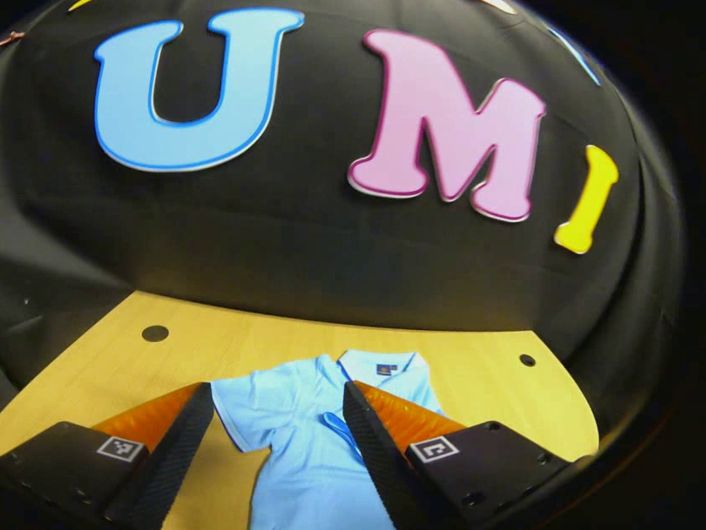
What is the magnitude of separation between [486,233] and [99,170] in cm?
66.3

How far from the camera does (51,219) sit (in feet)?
0.839

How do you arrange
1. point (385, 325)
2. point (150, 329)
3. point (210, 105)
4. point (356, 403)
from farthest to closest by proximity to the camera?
point (385, 325) → point (150, 329) → point (210, 105) → point (356, 403)

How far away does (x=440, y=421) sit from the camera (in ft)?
0.322

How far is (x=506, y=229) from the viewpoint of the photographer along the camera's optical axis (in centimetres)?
44.7

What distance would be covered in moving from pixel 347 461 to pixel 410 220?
15.28 inches

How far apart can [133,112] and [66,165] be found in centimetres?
18.0

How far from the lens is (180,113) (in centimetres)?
25.2

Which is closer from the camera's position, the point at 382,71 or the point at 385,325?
the point at 382,71

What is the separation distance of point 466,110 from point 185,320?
2.094 feet

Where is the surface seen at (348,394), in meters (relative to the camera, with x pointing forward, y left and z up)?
(0.139, -0.002, -0.083)

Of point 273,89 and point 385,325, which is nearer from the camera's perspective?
point 273,89

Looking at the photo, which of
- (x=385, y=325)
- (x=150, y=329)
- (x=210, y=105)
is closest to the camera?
(x=210, y=105)

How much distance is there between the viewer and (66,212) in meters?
0.265

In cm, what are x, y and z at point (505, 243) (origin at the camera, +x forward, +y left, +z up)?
(46.2, -30.0, 4.5)

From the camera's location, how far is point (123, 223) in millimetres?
321

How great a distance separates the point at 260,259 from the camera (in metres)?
0.419

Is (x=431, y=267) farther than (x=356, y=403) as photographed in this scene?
Yes

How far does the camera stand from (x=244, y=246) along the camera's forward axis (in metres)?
0.398

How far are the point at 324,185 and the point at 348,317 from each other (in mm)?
302

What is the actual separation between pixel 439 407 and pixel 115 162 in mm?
669

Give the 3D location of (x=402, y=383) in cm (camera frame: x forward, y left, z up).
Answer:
(40.0, -9.2, -21.4)

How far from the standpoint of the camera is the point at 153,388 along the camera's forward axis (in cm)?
26.8
